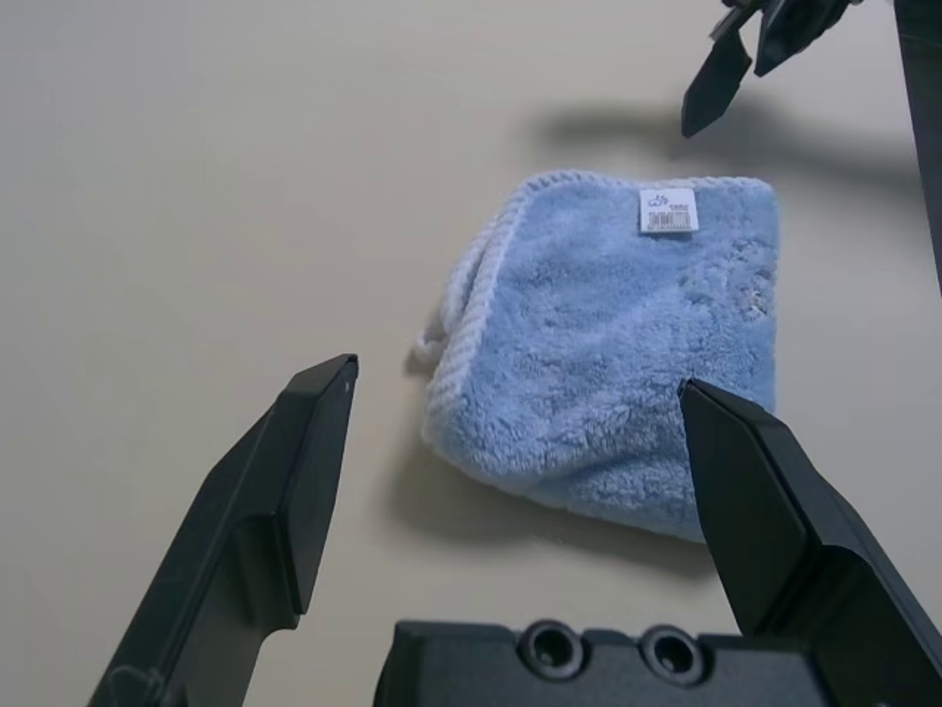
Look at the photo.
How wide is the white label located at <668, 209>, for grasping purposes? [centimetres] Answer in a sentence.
To grasp the white label located at <668, 209>, the gripper must open about 2.5 centimetres.

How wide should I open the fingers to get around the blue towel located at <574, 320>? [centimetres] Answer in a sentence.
The blue towel located at <574, 320> has a width of 14.3 centimetres.

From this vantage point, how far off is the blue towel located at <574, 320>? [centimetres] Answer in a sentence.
The blue towel located at <574, 320> lies at roughly 24.4 centimetres from the camera.

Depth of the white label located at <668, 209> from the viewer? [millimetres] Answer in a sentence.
The white label located at <668, 209> lies at roughly 274 millimetres from the camera.

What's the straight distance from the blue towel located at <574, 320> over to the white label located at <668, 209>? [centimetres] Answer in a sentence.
The Euclidean distance from the blue towel located at <574, 320> to the white label located at <668, 209> measures 8.0 centimetres.

